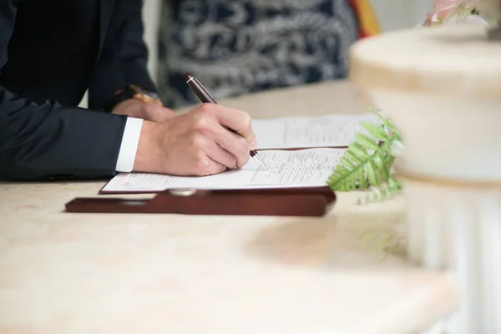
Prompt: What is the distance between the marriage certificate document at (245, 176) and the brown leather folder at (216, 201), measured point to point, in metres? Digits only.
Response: 0.105

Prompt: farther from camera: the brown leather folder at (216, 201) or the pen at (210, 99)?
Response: pen

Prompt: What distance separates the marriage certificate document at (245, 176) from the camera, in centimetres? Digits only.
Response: 118.8

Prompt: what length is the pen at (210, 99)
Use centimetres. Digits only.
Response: 13.3

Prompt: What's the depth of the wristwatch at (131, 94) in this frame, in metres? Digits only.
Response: 1.515

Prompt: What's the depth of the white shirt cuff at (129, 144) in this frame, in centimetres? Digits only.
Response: 123.9

